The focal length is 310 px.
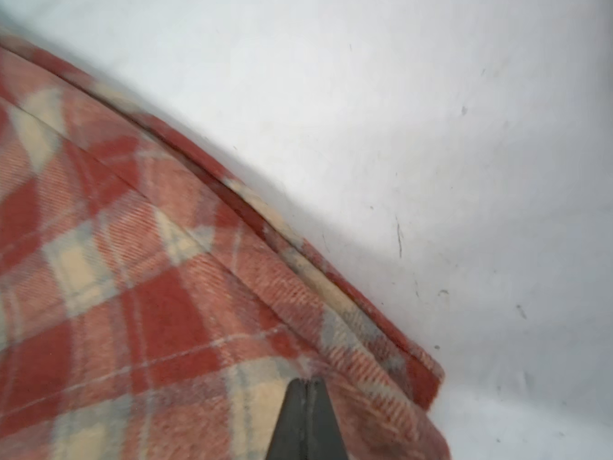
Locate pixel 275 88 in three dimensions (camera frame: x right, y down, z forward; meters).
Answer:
(-0.017, -0.071, 0.161)

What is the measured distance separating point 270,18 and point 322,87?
0.052 metres

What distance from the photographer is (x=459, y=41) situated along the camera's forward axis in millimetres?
135

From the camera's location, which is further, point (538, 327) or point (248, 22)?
point (248, 22)

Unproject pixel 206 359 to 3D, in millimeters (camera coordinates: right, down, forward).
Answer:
(-45, 54, 140)

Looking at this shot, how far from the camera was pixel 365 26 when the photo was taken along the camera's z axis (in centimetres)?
14.8

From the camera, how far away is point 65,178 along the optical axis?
0.173m

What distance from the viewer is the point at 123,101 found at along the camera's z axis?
0.177 m

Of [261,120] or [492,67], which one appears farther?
[261,120]

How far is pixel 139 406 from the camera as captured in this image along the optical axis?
14.6 cm

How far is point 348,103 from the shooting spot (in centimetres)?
14.8

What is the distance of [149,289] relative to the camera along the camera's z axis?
151 mm

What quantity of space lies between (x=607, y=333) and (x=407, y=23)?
145mm

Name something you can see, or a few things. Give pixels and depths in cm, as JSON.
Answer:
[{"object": "plaid", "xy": [93, 301], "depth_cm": 16.1}]

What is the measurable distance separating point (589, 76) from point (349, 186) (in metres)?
0.103

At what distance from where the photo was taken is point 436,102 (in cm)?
13.6

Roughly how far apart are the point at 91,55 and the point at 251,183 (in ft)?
0.511

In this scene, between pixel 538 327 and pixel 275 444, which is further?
pixel 538 327
